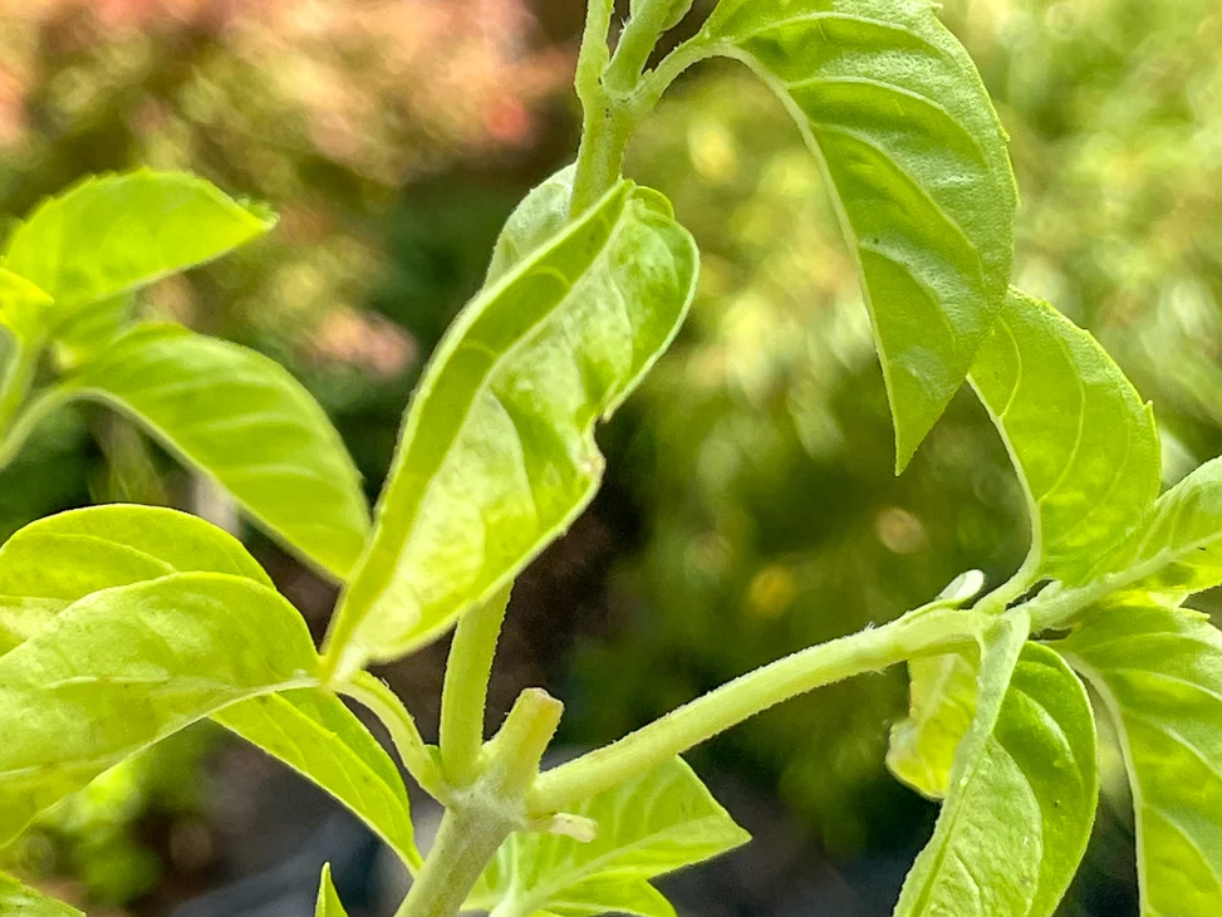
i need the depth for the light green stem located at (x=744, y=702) 18.0 cm
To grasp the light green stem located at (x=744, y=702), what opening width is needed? 0.3 cm
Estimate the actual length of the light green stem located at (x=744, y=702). 3.6 cm
